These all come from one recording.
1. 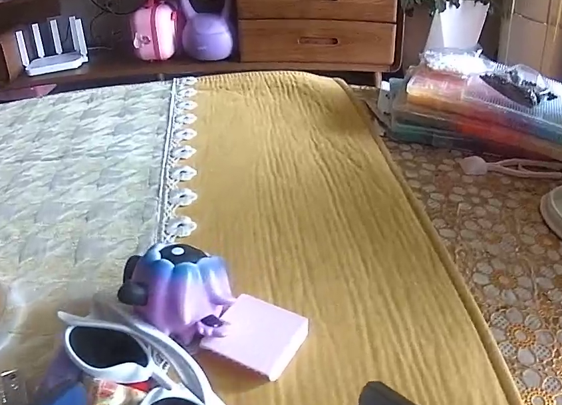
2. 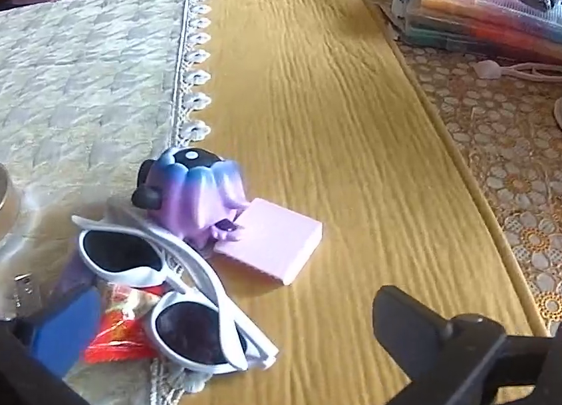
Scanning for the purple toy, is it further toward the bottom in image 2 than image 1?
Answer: No
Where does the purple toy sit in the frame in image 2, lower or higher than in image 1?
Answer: Higher
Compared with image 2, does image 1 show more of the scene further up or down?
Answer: Up
